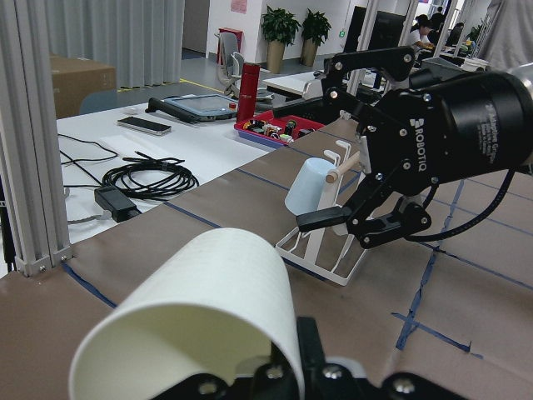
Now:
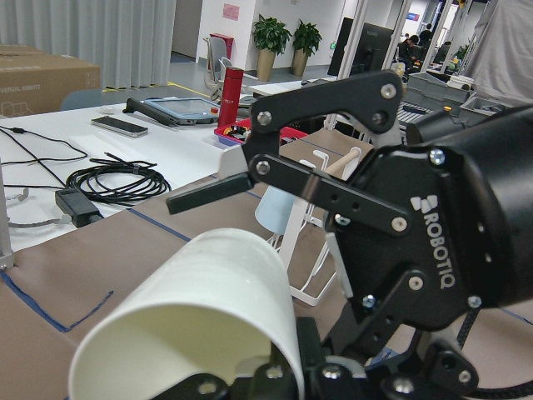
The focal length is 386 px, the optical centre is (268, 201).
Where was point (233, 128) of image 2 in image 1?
[252, 122]
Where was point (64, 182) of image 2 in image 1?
[100, 180]
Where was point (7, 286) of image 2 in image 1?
[68, 275]
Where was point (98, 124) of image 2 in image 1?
[124, 124]
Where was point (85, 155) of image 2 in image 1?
[116, 154]
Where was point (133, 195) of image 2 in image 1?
[165, 190]
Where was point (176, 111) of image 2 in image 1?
[195, 108]
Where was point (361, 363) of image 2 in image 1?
moved
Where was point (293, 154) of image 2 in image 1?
[313, 146]
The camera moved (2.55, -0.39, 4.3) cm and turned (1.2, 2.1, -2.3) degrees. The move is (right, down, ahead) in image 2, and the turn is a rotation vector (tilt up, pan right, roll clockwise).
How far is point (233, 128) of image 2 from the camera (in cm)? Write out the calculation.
In image 1: (252, 122)
Lens distortion: small
Corrected for the turn = (252, 122) rotated by (-1.2, -2.1, 2.3) degrees = (241, 129)
Parallax in x = 241 - 233 = 8 px, too small to triangulate
Estimated depth ≈ 133.9 cm
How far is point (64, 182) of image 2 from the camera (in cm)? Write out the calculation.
In image 1: (100, 180)
Lens distortion: small
Corrected for the turn = (100, 180) rotated by (-1.2, -2.1, 2.3) degrees = (84, 181)
Parallax in x = 84 - 64 = 20 px
Pixels from centre = 84 - 268 = -184 px
Depth = (focal length × move right - pixels from centre × move ahead) / parallax = (386 × 2.55 - (-184) × 4.3) / 20 = (984.3 - (-791.2)) / 20 = 1775.5 / 20 = 88.8 cm
